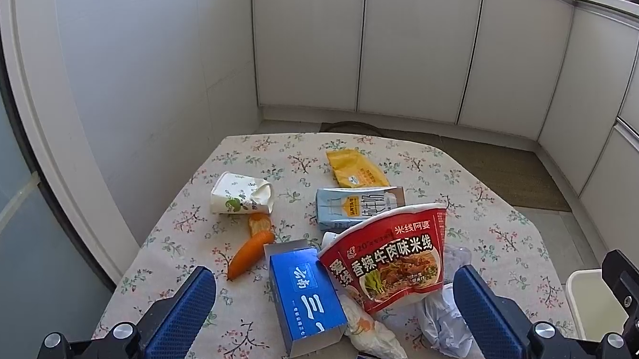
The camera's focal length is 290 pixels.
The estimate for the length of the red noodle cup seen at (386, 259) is 4.9 inches.
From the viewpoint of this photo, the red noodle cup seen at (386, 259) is 10.7 inches away.
